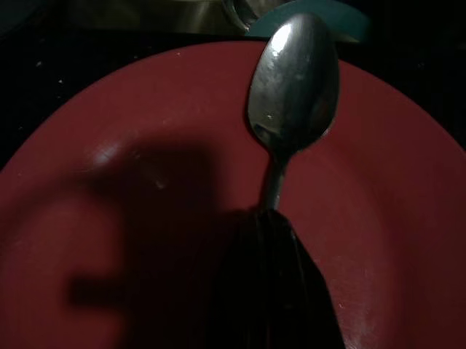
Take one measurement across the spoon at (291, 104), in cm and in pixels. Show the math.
Actual size ≈ 6.8 cm
Endpoints: (282, 181), (303, 14)
Size in pixels = √((303 − 282)² + (181 − 14)²) = 168 px
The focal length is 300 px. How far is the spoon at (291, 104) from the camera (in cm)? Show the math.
Depth = focal length × actual size ÷ size in pixels = 300 × 6.8 ÷ 168 = 12.1 cm
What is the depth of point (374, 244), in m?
0.113
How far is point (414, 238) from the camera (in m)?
0.121
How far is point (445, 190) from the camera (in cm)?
11.7
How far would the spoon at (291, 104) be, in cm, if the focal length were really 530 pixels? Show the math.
Depth = focal length × actual size ÷ size in pixels = 530 × 6.8 ÷ 168 = 21.5 cm
